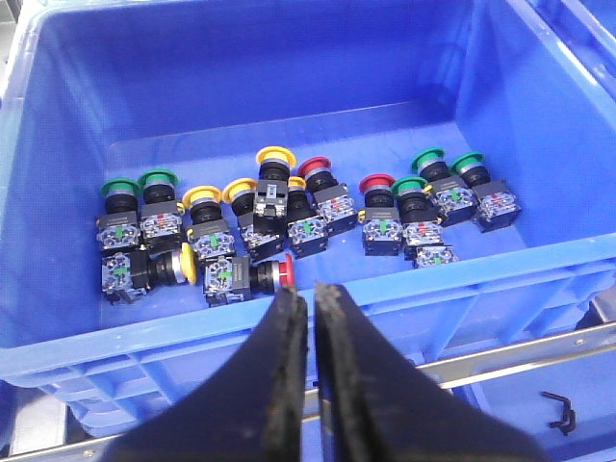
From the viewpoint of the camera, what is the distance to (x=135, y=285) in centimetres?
40.2

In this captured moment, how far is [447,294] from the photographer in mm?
281

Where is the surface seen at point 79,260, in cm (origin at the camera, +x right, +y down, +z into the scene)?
(-18.5, 4.1, 38.3)

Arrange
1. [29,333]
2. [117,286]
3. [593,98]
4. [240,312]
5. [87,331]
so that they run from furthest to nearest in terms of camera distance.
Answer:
1. [117,286]
2. [87,331]
3. [593,98]
4. [29,333]
5. [240,312]

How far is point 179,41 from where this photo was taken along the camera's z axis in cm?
44.9

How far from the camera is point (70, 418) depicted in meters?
0.351

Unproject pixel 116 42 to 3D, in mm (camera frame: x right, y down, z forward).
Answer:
(-176, -153, 436)

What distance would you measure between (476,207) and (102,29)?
1.252ft

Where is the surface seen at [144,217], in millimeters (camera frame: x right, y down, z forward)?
(-151, 7, 437)

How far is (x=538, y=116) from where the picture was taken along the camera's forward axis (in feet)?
1.336

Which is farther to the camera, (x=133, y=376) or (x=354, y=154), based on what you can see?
(x=354, y=154)

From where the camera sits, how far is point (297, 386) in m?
0.090

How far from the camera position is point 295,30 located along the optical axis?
0.465m

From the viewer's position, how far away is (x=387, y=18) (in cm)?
47.8

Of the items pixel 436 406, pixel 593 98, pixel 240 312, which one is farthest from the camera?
pixel 593 98

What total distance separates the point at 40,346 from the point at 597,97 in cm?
38.9

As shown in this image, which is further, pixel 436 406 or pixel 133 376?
pixel 133 376

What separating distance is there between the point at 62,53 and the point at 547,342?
48.1cm

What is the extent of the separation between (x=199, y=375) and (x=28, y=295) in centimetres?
11.6

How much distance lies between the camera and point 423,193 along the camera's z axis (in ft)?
1.513

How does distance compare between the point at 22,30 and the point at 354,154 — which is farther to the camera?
the point at 354,154

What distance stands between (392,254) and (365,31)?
22.8cm

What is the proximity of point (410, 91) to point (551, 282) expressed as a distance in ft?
1.074
